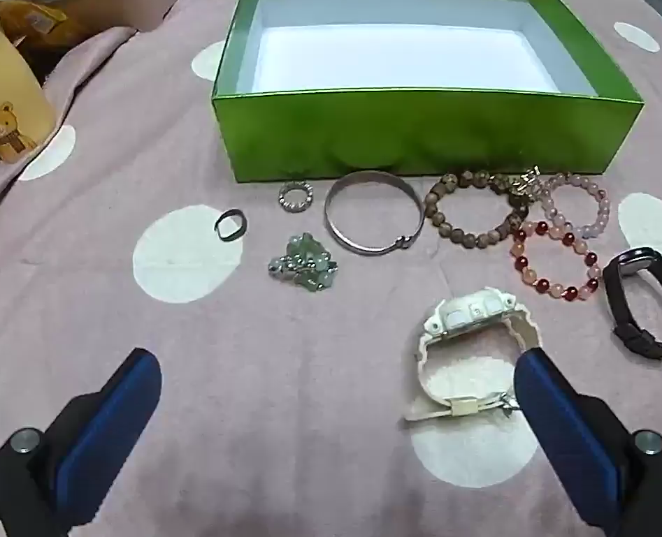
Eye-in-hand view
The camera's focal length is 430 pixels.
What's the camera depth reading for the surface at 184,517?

17.9 cm

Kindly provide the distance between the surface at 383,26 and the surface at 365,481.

38.2 cm

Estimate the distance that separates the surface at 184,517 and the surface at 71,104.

36.2 cm

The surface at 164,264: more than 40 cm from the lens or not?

no

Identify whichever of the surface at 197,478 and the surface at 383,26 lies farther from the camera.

the surface at 383,26

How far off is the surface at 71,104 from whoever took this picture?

33.3 cm

